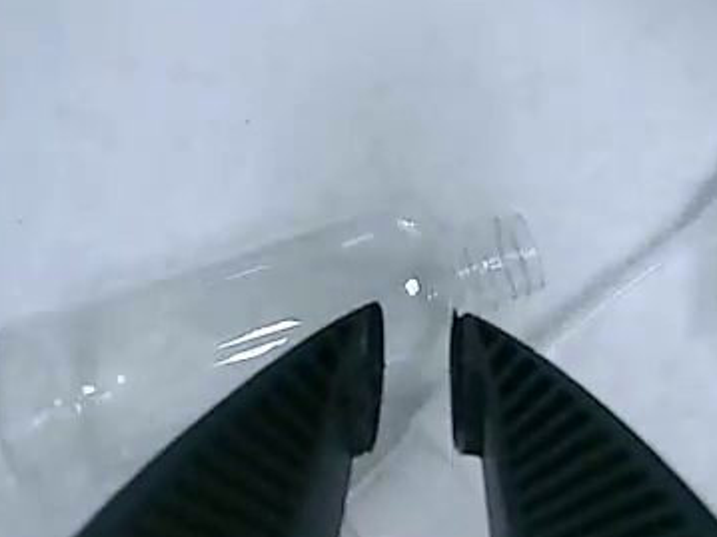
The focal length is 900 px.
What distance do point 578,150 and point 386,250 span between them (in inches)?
2.36

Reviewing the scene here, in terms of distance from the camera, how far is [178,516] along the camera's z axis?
0.324 feet

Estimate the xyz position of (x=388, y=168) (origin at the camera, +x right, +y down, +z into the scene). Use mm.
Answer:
(8, -28, 250)

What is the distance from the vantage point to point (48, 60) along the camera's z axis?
0.985 ft

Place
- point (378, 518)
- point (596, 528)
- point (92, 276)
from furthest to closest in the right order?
point (92, 276), point (378, 518), point (596, 528)

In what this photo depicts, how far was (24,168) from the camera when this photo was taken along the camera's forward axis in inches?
10.82

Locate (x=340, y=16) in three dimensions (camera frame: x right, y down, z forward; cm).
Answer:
(-0.6, -8.0, 28.8)

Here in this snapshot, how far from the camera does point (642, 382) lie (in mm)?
201

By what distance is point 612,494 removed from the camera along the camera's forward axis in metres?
0.098

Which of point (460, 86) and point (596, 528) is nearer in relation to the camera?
point (596, 528)

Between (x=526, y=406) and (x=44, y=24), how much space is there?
24.9 centimetres

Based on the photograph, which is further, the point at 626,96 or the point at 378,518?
the point at 626,96

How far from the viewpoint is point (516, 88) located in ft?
0.846

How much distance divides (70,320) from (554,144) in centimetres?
13.5

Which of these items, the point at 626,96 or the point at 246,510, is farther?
the point at 626,96

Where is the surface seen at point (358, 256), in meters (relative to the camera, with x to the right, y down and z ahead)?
(0.000, -0.003, 0.236)

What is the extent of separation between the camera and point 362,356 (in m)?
0.135

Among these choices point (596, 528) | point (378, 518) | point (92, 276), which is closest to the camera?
point (596, 528)

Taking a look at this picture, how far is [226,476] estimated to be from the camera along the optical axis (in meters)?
0.106

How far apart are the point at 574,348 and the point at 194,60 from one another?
0.154 metres

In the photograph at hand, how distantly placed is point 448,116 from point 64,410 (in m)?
0.126

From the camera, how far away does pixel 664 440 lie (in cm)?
19.3

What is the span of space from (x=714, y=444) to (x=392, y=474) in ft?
0.233
